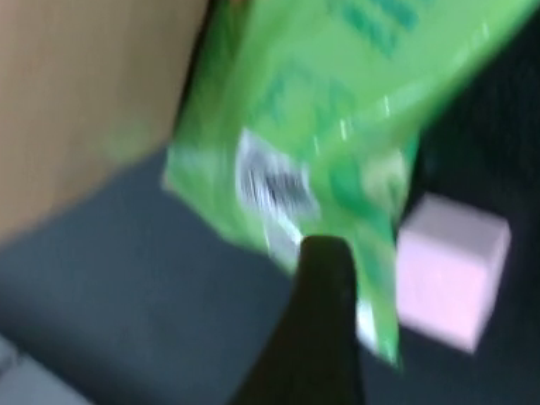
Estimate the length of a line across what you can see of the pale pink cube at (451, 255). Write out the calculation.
True size ≈ 5.4 cm
Edges: (425, 333), (468, 206)
Size in the image = √((468 - 425)² + (333 - 206)²) = 134 px
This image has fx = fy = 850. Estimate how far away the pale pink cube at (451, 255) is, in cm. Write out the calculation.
Distance = focal length × true size / size in the image = 850 × 5.4 / 134 = 34.3 cm
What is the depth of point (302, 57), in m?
0.298
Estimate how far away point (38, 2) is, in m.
0.255
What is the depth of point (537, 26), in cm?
32.3
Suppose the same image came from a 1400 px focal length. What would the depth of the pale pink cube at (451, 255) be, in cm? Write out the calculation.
Distance = focal length × true size / size in the image = 1400 × 5.4 / 134 = 56.4 cm
